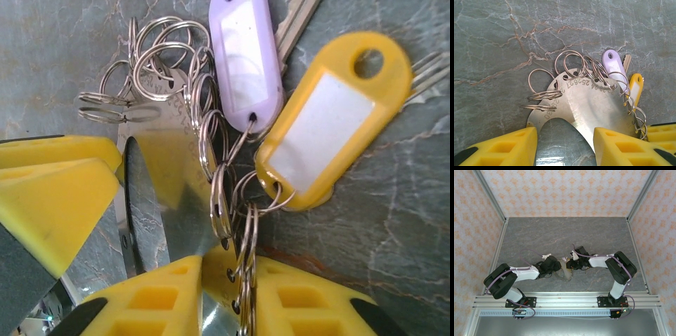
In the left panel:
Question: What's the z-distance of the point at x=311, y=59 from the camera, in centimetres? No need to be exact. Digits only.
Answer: 7

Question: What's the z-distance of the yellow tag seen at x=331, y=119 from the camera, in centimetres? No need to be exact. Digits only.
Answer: 7

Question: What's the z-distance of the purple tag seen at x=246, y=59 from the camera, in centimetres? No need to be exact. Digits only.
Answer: 8

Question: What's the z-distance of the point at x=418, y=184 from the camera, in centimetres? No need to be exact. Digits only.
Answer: 6

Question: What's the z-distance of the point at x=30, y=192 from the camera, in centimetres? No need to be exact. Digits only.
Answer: 8

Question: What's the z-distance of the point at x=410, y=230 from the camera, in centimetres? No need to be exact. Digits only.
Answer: 6

